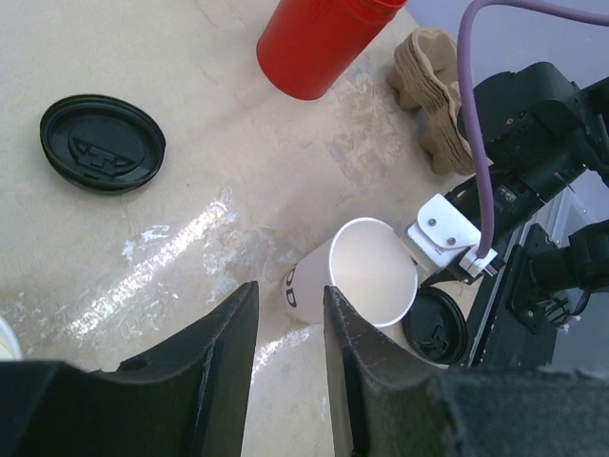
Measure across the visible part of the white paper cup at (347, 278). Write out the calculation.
Physical size ≈ 8.0 cm
Endpoints: (321, 246), (386, 326)
Size in the image = √((386 − 321)² + (326 − 246)²) = 103 px
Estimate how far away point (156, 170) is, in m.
0.323
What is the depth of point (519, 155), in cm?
28.9
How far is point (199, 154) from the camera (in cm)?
37.1
